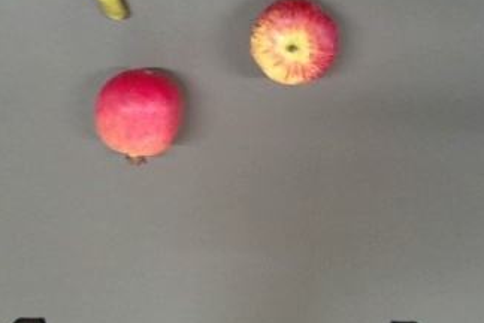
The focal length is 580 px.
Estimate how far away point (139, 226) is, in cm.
61.2
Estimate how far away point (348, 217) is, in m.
0.600
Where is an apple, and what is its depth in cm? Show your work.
Pixel: (295, 42)
Edges: (263, 11), (324, 72)
Size in the image = √((324 - 263)² + (72 - 11)²) = 86 px
Physical size ≈ 7.2 cm
Depth = focal length · physical size / size in the image = 580 · 7.2 / 86 = 48.6 cm
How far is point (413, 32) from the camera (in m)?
0.534
